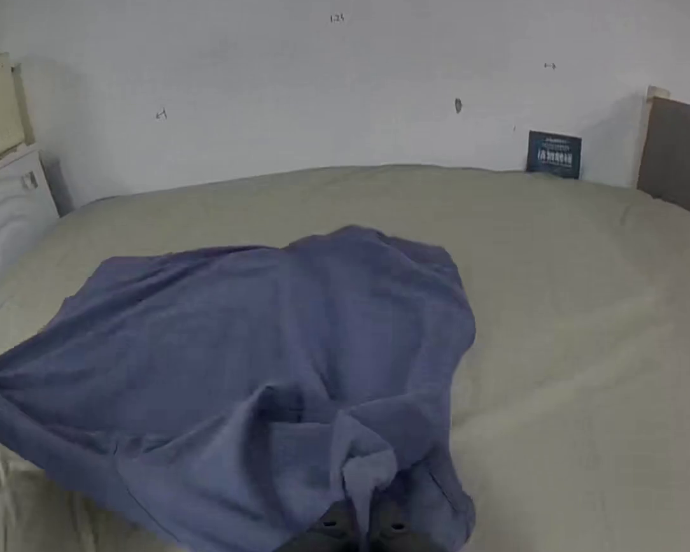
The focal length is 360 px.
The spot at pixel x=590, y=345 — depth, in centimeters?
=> 31.9 cm
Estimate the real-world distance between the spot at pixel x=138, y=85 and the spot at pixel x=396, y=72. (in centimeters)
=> 88.5 cm
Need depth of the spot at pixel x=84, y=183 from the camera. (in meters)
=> 1.303 m
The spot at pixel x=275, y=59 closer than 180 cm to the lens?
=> yes
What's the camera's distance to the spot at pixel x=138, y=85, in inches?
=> 42.4 in
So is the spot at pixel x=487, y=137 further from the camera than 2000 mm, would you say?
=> no
